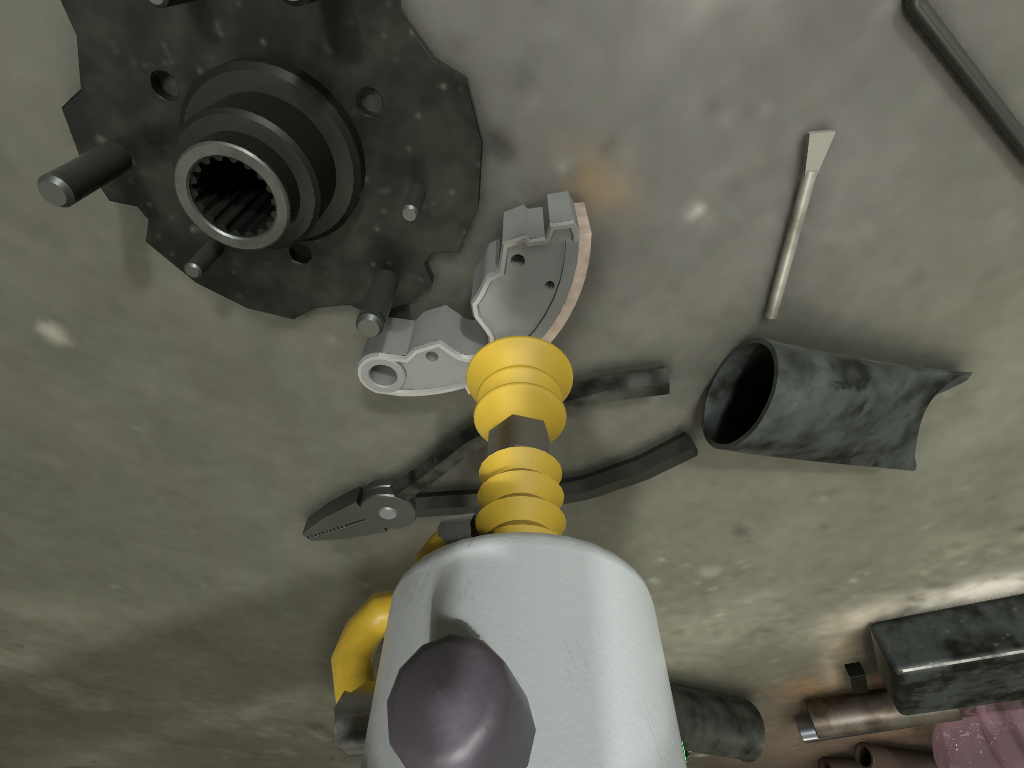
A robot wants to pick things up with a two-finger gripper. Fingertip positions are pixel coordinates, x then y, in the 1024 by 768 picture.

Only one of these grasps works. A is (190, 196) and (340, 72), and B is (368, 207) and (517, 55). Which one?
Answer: A

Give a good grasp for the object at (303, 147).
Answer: [[220, 246], [334, 31]]

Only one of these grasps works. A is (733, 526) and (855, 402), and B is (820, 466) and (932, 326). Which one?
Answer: B

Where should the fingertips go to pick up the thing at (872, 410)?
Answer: [[787, 465], [945, 313]]

